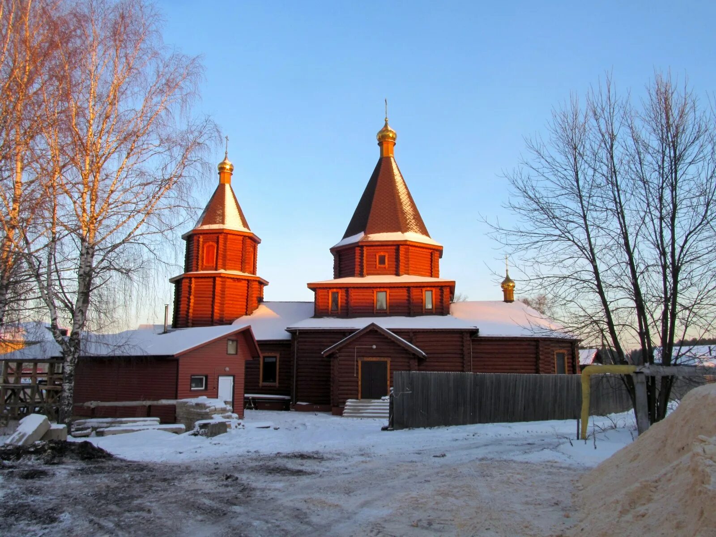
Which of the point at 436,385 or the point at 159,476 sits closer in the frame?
the point at 159,476

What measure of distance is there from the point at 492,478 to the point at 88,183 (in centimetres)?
1121

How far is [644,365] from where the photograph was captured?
10289mm

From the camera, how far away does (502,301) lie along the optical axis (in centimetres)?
3098

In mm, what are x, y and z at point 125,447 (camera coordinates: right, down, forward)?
(-5375, 4133, 12953)

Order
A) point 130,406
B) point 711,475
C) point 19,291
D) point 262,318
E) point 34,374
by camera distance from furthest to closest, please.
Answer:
point 262,318 > point 130,406 > point 34,374 > point 19,291 > point 711,475

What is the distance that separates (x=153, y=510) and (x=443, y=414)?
41.6ft

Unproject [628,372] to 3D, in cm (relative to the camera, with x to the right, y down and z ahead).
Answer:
(502, 193, 1041)

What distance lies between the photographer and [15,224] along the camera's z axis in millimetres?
11594

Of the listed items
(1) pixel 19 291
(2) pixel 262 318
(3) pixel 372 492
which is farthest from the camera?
(2) pixel 262 318

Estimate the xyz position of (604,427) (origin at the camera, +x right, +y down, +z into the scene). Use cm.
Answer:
(649, 418, 1473)

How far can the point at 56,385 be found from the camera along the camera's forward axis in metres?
17.5

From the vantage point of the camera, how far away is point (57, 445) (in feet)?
35.2

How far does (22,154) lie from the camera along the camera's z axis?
12375 mm

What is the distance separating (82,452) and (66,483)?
2561 mm

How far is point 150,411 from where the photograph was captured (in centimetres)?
2023

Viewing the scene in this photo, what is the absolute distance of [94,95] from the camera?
13.8m

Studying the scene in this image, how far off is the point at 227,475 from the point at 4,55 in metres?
9.75

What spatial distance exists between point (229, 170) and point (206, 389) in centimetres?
1574

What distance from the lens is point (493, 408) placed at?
62.6ft

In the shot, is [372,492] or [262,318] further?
[262,318]

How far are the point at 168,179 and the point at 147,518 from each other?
975 cm

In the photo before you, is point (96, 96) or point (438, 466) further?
point (96, 96)
